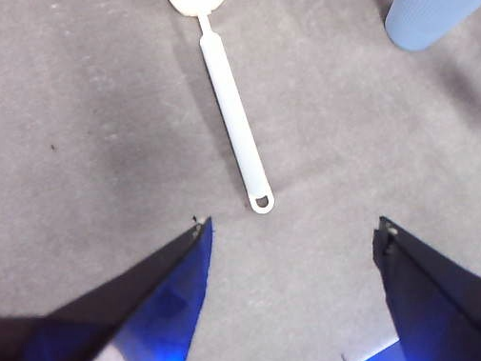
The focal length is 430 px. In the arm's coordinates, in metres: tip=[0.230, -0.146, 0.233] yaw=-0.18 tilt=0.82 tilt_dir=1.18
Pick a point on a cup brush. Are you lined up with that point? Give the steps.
Cup brush: at (221, 59)
Where the gripper would land if lowered vertically: (232, 303)
Error right in the picture: about -0.023 m
Error up in the picture: about 0.203 m
Picture right, in the arm's axes = (cos(yaw), sin(yaw)) = (cos(-0.18), sin(-0.18)) = (0.984, -0.179)
Picture up, in the arm's axes = (-sin(yaw), cos(yaw)) = (0.179, 0.984)
Move = error right * picture right + error up * picture up = -0.023 * (0.984, -0.179) + 0.203 * (0.179, 0.984) = (0.014, 0.204) m
New position = tip + move = (0.230, -0.146) + (0.014, 0.204) = (0.244, 0.058) m
Distance to move = sqrt(0.014^2 + 0.204^2) = 0.204 m
Lined up (within 0.02 m)? 0.204 >= 0.02, so no
